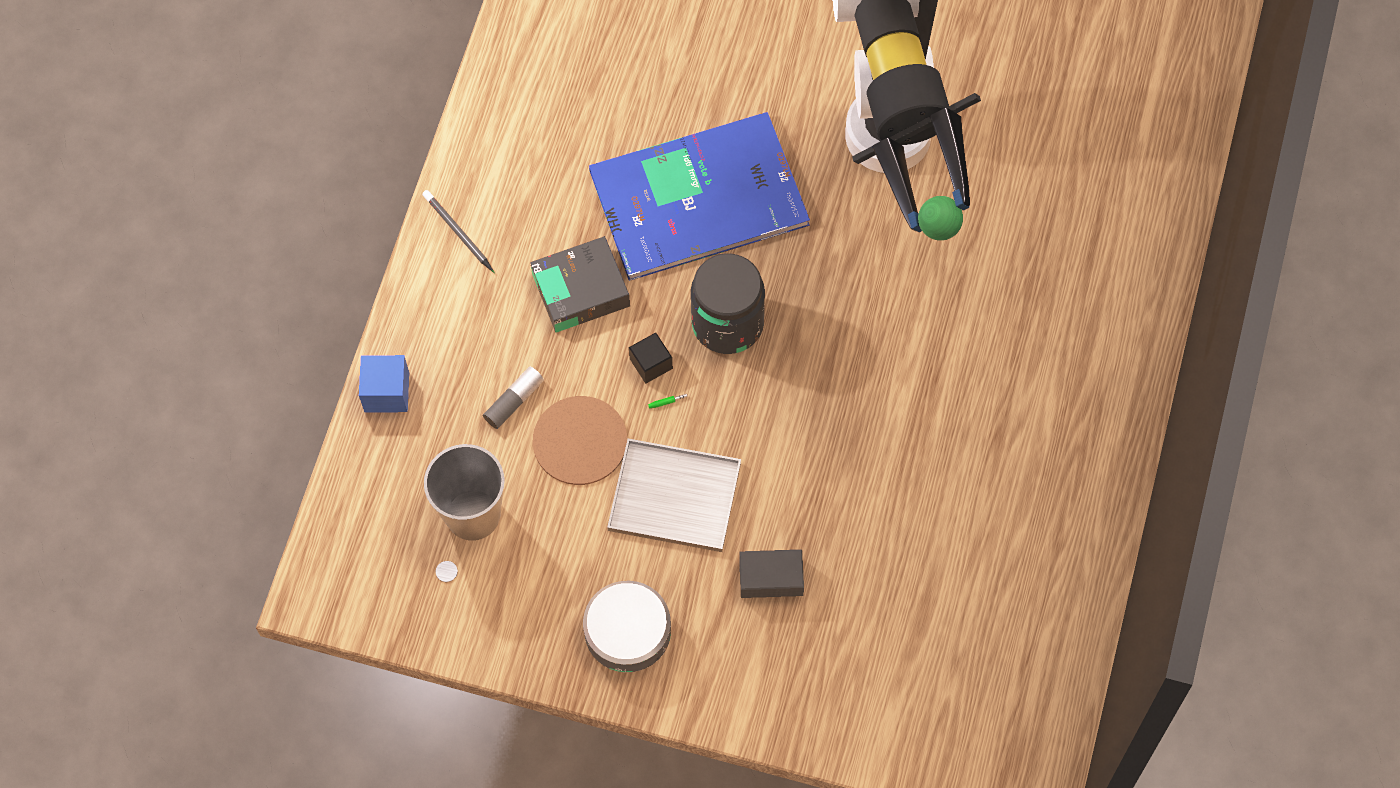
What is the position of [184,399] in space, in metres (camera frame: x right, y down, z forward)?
(-0.659, 0.007, 3.289)

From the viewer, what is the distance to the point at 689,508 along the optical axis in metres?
2.569

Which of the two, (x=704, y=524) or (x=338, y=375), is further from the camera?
(x=338, y=375)

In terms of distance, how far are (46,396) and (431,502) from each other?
1003 millimetres

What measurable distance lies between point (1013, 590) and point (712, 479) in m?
0.319

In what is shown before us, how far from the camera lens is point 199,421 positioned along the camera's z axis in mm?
3277

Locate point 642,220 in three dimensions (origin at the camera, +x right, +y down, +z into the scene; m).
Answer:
(-0.060, -0.181, 2.684)

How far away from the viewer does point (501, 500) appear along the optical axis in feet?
8.222

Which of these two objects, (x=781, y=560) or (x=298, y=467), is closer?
(x=781, y=560)

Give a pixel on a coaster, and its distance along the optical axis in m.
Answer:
[579,440], 2.598 m

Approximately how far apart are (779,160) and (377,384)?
48.8 centimetres

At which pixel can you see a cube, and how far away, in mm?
(650,358), 2601 mm

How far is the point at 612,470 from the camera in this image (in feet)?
8.481

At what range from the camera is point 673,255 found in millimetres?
2668

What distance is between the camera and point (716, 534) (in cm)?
255.8

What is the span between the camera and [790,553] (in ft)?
8.279

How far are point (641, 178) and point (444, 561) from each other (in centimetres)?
46.2

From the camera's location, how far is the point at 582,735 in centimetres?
311.1
